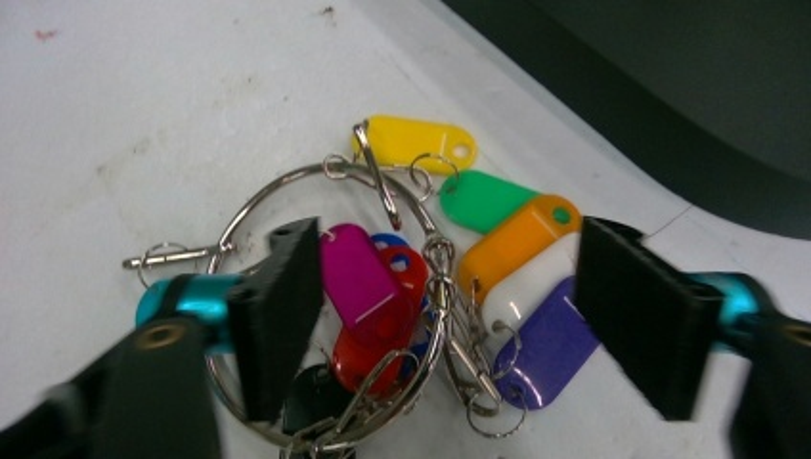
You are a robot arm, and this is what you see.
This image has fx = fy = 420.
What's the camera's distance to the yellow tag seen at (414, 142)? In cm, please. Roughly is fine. 16 centimeters
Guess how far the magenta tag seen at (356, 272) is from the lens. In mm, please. 134 millimeters
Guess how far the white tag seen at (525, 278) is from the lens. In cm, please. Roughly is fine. 13 centimeters
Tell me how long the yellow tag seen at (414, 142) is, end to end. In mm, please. 42 millimeters
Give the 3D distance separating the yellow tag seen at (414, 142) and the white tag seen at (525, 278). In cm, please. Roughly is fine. 7 centimeters
